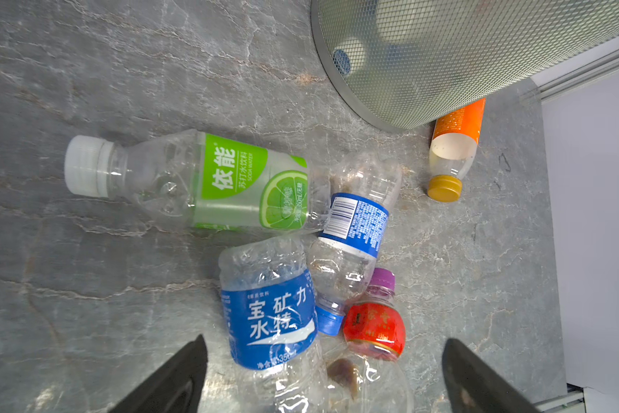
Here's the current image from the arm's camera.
<question>Is the arm lined up on the lime-green label at column 251, row 181, give or take 3 cm?</question>
<answer>no</answer>
<question>What vertical offset, in the gripper frame, lies between the orange bottle at column 457, row 128 and the gripper's approach axis?</question>
<answer>up: 3.7 cm</answer>
<question>What's the left-right separation from the fingertips to the orange bottle at column 457, row 128?</question>
<answer>right: 19.1 cm</answer>
<question>Estimate the camera's range to the lime-green label at column 251, row 181.</question>
<answer>16.5 cm</answer>
<question>How far from the camera would you say the orange bottle at column 457, row 128 is?</question>
<answer>32.9 cm</answer>
<question>Does the small red-labelled bottle at column 375, row 329 appear on the left or right relative to the tool tip?</question>
<answer>right</answer>
<question>the depth at the small red-labelled bottle at column 375, row 329?</question>
<answer>21.7 cm</answer>
